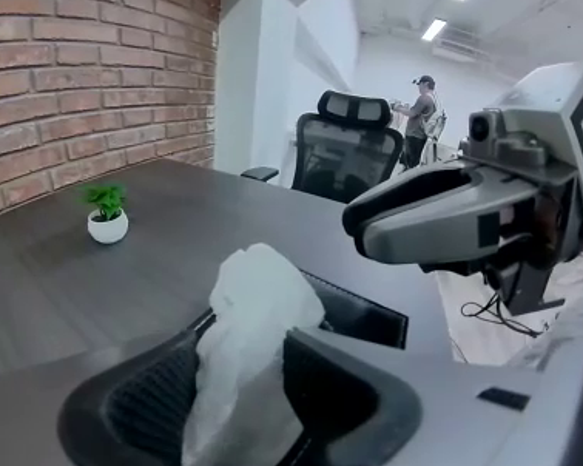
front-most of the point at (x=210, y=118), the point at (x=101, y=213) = the point at (x=101, y=213)
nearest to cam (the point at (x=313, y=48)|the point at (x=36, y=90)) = the point at (x=36, y=90)
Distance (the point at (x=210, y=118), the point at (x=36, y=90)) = 699 mm
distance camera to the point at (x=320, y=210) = 551 mm
